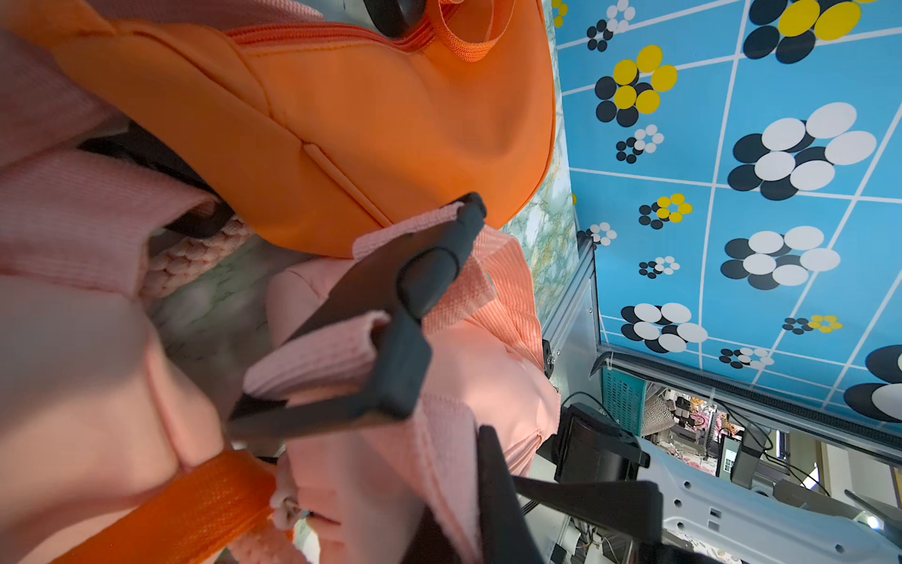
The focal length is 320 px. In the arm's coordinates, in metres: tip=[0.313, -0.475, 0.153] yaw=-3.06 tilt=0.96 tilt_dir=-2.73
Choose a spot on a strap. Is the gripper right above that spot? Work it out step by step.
Strap: pixel (208, 492)
Where the gripper would land: (270, 334)
Offset right in the image: about -0.047 m
Offset up in the image: about -0.021 m
Image right, in the arm's axes = (cos(yaw), sin(yaw)) = (cos(-3.06), sin(-3.06)) = (-0.997, -0.082)
Image up, in the arm's axes = (-sin(yaw), cos(yaw)) = (0.082, -0.997)
Move = offset right * image right + offset up * image up = -0.047 * (-0.997, -0.082) + (-0.021) * (0.082, -0.997) = (0.045, 0.025) m
New position = tip + move = (0.313, -0.475) + (0.045, 0.025) = (0.358, -0.450) m
Distance to move = sqrt(0.045^2 + 0.025^2) = 0.051 m
Lined up (within 0.02 m)? 0.051 >= 0.02, so no
